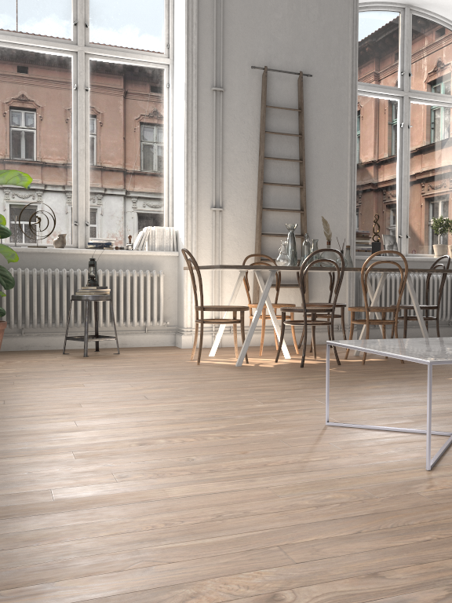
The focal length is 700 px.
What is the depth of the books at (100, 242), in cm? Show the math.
Endpoints: (88, 242), (115, 242)
Physical size ≈ 25.7 cm
Size in pixels = 115 − 88 = 27 px
Distance = focal length × physical size ÷ size in pixels = 700 × 25.7 ÷ 27 = 666.3 cm
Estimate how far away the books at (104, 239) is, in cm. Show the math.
Endpoints: (89, 240), (116, 240)
Physical size ≈ 25.3 cm
Size in pixels = 116 − 89 = 27 px
Distance = focal length × physical size ÷ size in pixels = 700 × 25.3 ÷ 27 = 655.9 cm
